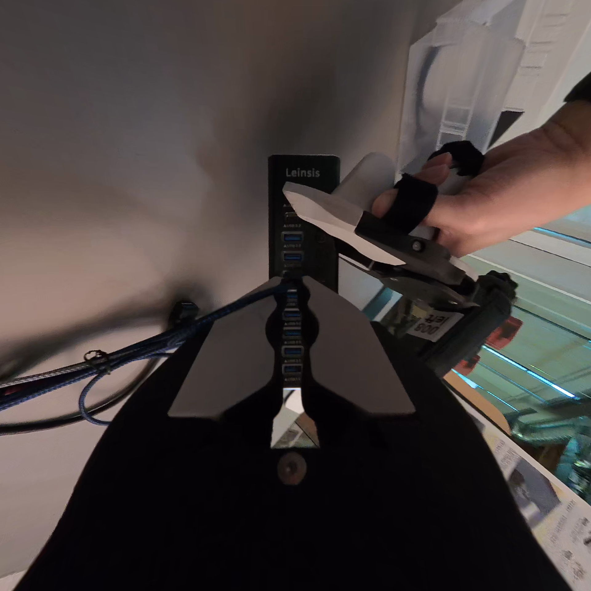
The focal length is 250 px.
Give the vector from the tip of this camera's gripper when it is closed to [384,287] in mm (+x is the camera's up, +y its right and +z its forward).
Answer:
(11, 213, 445)

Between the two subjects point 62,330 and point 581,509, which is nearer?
point 62,330

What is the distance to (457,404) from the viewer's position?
2.59 inches

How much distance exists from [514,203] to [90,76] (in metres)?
0.235

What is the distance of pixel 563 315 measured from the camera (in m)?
2.717

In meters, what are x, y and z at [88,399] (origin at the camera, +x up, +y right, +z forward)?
(-0.083, -0.166, 0.200)

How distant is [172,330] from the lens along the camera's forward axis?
0.182 meters

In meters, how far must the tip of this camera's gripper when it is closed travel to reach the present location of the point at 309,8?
0.184

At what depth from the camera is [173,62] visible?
5.18 inches

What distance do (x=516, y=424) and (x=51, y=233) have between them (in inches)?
273.58

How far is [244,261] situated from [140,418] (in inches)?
7.41

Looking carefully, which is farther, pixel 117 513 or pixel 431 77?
pixel 431 77

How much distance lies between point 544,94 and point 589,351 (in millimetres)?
4788

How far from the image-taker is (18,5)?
9.4 cm

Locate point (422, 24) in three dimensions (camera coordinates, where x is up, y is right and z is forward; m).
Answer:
(0.264, 0.123, 0.242)

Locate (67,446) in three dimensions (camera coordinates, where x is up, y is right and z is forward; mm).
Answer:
(-126, -191, 208)

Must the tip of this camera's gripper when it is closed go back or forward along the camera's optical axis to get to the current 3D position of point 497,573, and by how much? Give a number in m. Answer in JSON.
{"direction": "back", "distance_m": 0.107}

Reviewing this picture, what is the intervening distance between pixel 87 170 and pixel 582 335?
16.384 ft

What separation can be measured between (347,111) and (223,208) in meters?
0.153

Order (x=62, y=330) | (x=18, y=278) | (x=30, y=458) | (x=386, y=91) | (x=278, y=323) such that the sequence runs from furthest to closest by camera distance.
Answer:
(x=386, y=91) → (x=30, y=458) → (x=62, y=330) → (x=18, y=278) → (x=278, y=323)

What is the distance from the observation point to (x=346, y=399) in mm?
67

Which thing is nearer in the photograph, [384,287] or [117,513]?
[117,513]

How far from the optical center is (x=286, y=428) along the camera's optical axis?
2.045 feet

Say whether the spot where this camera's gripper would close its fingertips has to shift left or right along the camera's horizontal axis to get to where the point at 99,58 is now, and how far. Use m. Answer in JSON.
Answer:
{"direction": "left", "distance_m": 0.089}

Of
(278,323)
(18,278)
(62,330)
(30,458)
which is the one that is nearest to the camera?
(278,323)

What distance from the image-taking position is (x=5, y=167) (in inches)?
4.37

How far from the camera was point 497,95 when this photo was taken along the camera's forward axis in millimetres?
220
